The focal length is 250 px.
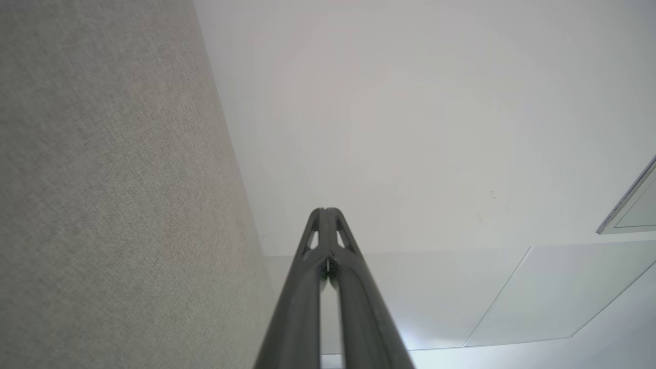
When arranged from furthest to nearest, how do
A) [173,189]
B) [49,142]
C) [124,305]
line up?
[173,189]
[124,305]
[49,142]

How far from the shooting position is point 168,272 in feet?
0.729

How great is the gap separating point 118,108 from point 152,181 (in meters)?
0.062

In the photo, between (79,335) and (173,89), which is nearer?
(79,335)

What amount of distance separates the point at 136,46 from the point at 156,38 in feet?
0.112

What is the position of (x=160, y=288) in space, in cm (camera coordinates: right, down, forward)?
(-14.2, 9.6, 21.0)

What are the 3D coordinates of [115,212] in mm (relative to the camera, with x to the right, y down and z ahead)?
(-146, 25, 168)

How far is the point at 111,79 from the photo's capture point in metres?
0.172

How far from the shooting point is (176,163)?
242mm

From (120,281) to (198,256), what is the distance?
4.13 inches

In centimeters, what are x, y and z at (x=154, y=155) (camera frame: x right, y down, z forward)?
(-14.7, -1.8, 21.1)

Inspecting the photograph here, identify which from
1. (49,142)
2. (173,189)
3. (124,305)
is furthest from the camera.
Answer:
(173,189)

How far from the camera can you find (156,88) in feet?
0.720

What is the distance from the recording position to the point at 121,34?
18.1 cm

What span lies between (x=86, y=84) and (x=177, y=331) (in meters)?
0.219

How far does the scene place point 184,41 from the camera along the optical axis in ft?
0.909

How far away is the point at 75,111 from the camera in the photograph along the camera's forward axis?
0.470 feet

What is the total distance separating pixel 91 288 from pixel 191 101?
20.2 centimetres

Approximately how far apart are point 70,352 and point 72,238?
0.219 feet

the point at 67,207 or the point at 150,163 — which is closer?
the point at 67,207

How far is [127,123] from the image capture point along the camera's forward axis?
184mm

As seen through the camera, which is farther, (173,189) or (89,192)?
(173,189)

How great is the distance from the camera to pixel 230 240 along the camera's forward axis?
0.372 metres
